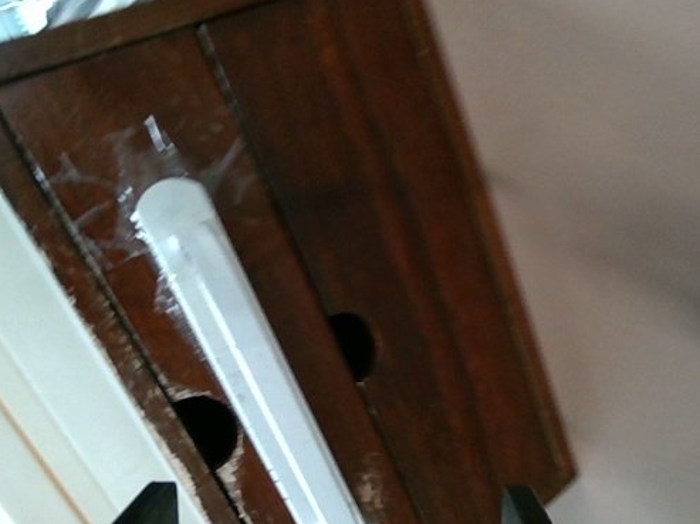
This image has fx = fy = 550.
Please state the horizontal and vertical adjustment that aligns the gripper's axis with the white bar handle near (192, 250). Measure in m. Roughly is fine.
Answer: left 0.07 m, then up 0.06 m
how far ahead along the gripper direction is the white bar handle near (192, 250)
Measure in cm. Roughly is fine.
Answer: 8 cm
